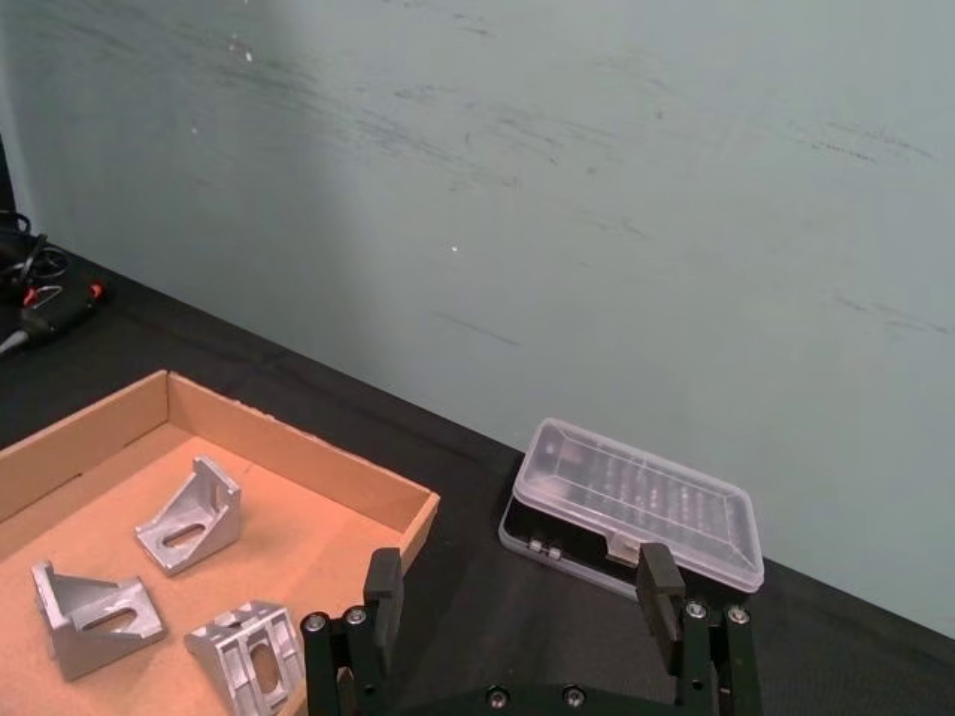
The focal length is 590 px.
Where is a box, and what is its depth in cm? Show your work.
Location: (591, 498)
Edges: (516, 478), (763, 571)
Size in the image = sqrt((763 - 516)^2 + (571 - 478)^2) = 264 px
Actual size ≈ 15.4 cm
Distance = focal length * actual size / size in the image = 590 * 15.4 / 264 = 34.4 cm
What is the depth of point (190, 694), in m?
0.254
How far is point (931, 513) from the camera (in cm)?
63.2
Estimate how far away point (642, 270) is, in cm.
64.1
